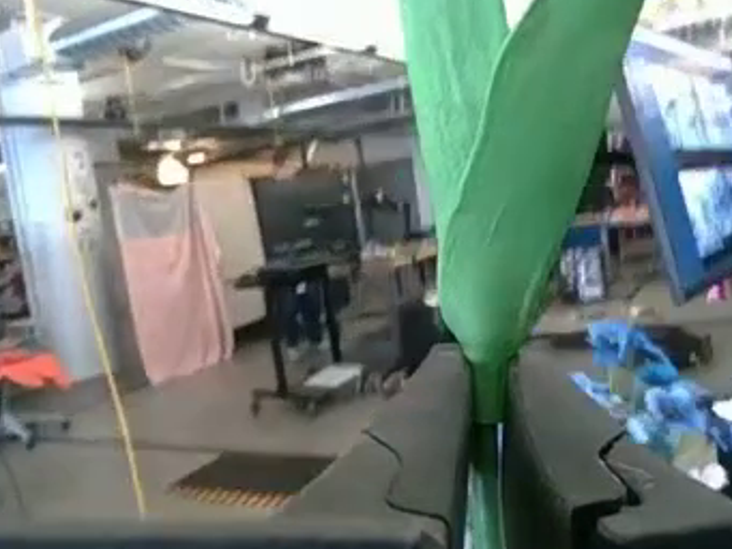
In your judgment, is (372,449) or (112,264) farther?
(112,264)

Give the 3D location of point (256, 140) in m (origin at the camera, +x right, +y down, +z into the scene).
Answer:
(-0.841, -1.043, 5.423)

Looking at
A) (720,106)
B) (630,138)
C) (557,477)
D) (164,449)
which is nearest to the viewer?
(557,477)

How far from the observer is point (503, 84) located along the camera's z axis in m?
0.087

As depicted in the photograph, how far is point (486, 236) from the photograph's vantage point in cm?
9.3

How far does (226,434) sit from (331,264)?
1207mm

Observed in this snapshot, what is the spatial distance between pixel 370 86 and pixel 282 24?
155.5 centimetres

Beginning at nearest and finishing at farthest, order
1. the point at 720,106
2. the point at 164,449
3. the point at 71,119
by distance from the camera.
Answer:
the point at 720,106
the point at 164,449
the point at 71,119

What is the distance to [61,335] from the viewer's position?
17.545ft

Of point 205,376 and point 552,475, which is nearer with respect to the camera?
point 552,475

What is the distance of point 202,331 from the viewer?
5.556m

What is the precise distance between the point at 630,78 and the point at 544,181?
94.4 cm

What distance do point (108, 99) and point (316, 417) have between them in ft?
9.916

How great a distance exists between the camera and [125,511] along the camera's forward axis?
3325 mm

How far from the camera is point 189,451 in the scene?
3981 millimetres

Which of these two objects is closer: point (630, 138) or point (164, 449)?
point (630, 138)

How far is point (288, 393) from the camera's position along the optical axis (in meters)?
4.494

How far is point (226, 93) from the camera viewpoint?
544.1cm

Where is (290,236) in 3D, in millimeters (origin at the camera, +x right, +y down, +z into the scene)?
(-462, -237, 4377)

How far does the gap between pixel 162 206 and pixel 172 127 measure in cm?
62.8

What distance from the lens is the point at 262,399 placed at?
4.691 m

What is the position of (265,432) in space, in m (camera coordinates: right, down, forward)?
(-0.577, 0.909, 4.094)

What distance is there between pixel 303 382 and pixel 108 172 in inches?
90.84
